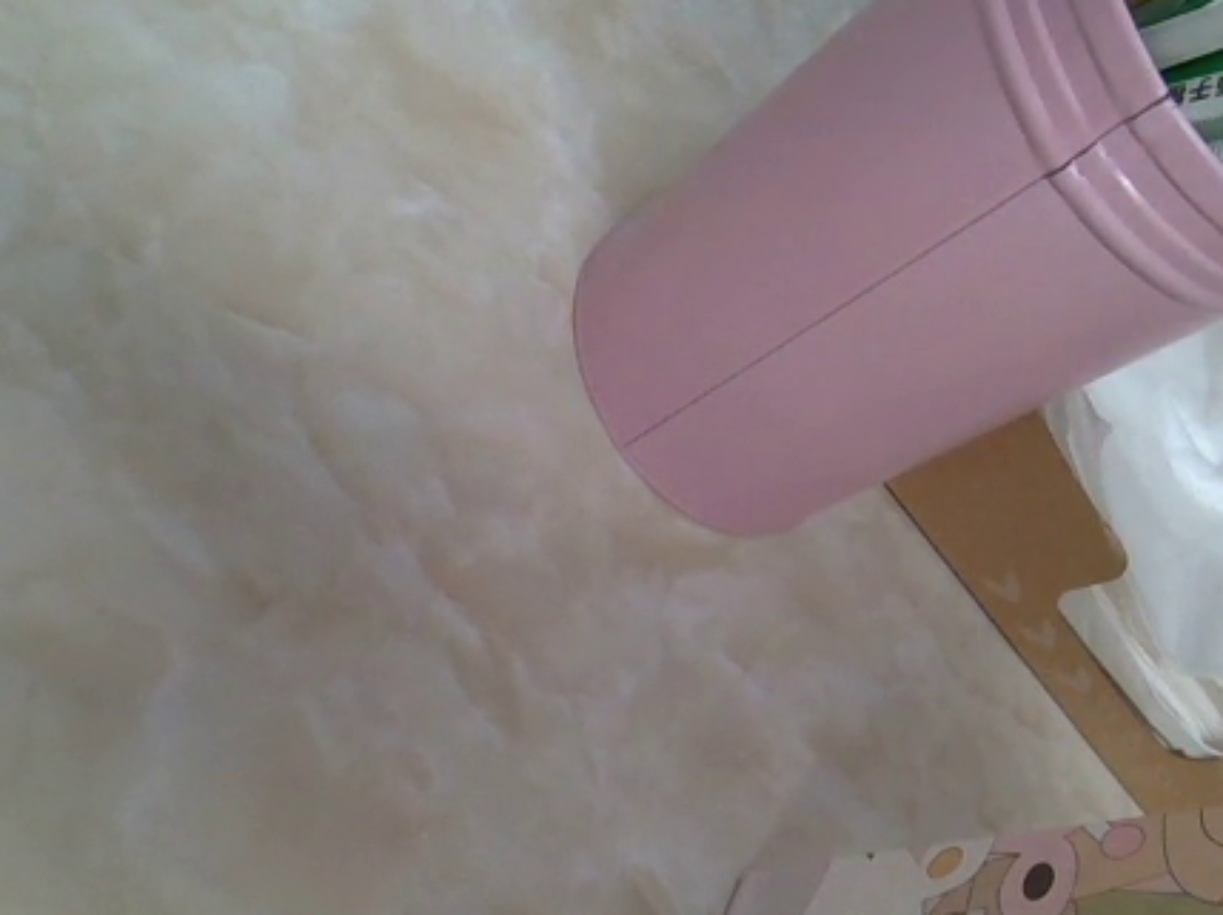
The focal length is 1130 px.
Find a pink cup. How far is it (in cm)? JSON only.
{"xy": [970, 212], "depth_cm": 21.9}
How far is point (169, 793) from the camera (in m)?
0.227
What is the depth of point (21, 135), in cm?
24.8
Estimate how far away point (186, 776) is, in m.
0.229
